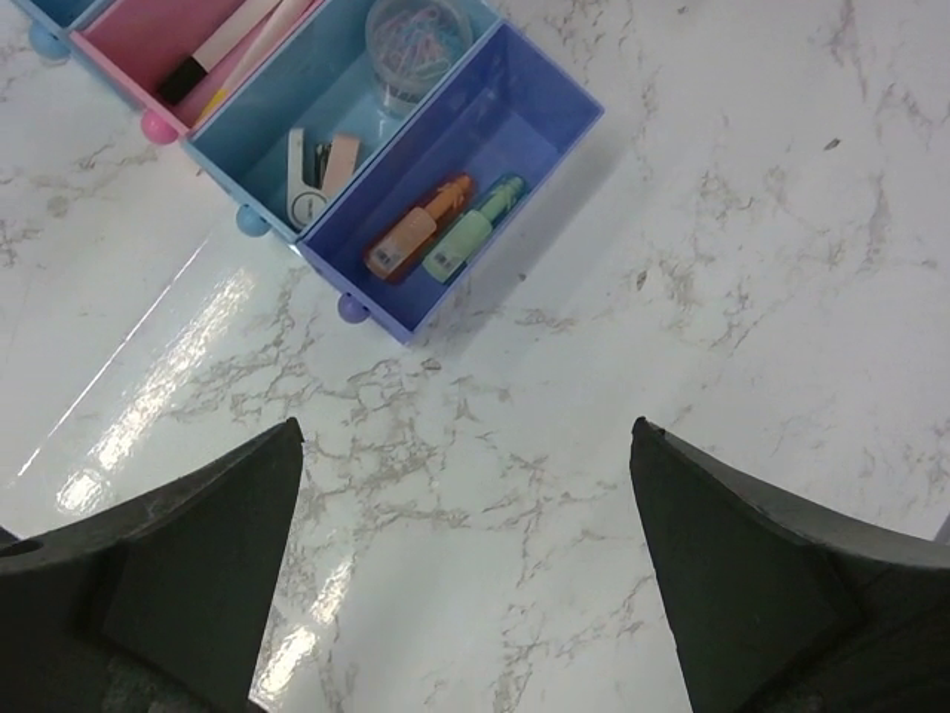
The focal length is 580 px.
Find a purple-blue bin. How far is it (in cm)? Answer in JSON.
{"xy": [509, 115], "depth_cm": 37.9}
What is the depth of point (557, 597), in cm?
37.2
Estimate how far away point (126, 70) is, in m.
0.320
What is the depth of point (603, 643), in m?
0.374
